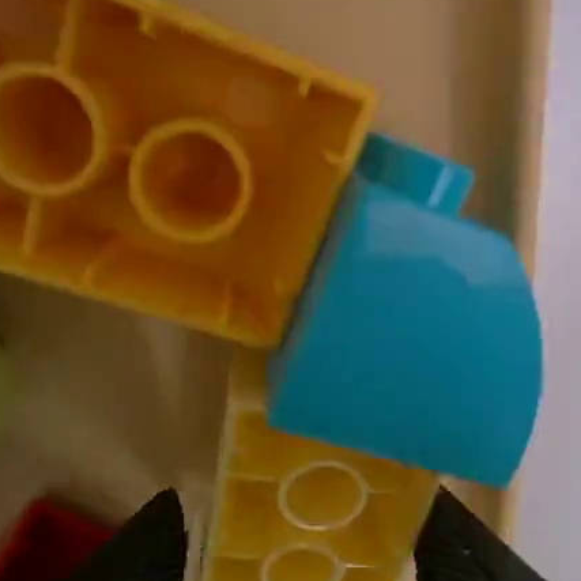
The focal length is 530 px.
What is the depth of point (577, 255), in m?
0.093
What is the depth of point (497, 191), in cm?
8.3
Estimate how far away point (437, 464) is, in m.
0.065
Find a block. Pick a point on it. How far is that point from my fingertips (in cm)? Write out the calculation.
Where the fingertips would meet: at (301, 515), depth ≈ 9.5 cm
Block: at (406, 363), depth ≈ 5.9 cm
Ahead = object depth - fingertip depth = 5.9 - 9.5 = -3.6 cm
Right of the fingertips ≈ 1.1 cm
Down from the fingertips ≈ -3.0 cm
Total distance = √(ahead² + right² + down²) = √((-3.6)² + 1.1² + (-3.0)²) = 4.8 cm
